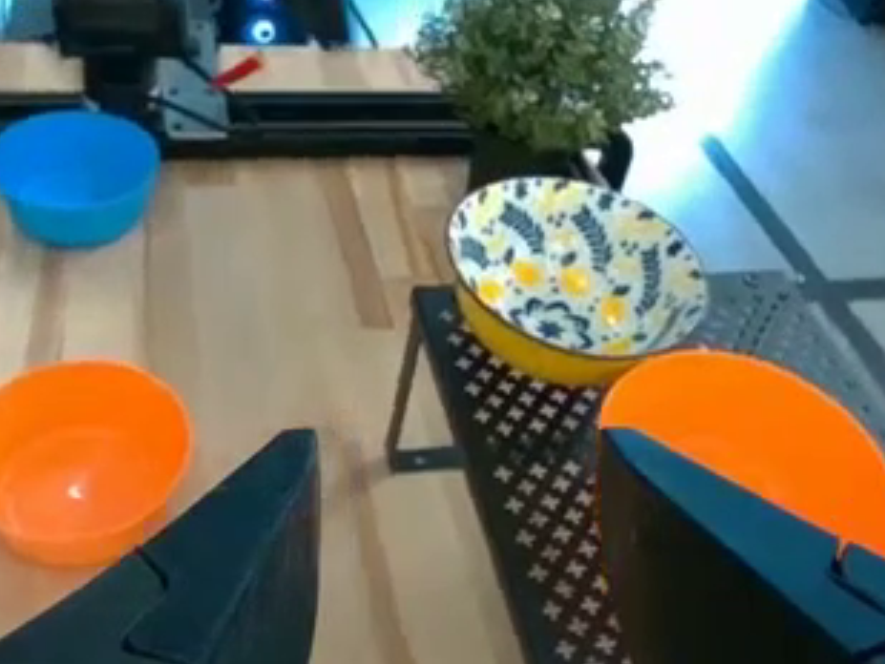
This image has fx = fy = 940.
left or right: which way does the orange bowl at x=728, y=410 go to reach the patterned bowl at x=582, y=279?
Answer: left
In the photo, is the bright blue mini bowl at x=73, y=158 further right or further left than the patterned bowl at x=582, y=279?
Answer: left
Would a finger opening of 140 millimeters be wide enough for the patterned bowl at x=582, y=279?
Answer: Yes
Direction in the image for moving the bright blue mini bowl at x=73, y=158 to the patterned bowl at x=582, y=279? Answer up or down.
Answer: down
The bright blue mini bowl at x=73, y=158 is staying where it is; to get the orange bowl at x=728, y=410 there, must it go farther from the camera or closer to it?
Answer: farther
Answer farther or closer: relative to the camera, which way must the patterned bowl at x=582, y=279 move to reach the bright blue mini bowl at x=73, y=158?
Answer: farther
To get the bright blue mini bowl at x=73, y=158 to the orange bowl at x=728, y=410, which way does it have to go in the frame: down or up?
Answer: down
